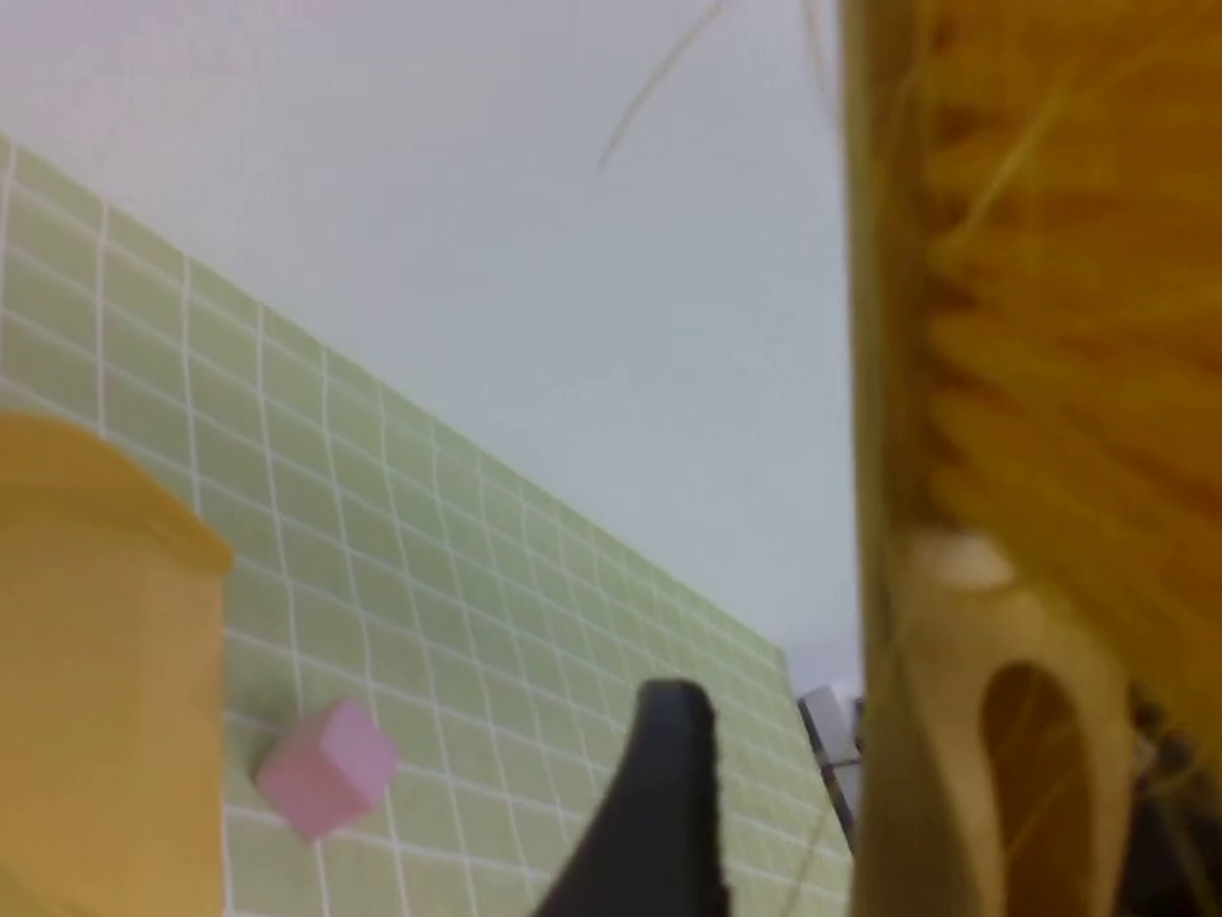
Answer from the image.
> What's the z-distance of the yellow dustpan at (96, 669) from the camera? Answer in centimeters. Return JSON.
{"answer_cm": 40.5}
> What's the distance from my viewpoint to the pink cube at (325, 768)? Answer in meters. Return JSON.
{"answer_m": 0.439}
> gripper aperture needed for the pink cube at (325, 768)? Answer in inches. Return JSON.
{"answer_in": 1.9}
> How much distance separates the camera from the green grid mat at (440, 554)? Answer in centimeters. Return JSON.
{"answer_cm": 66.2}
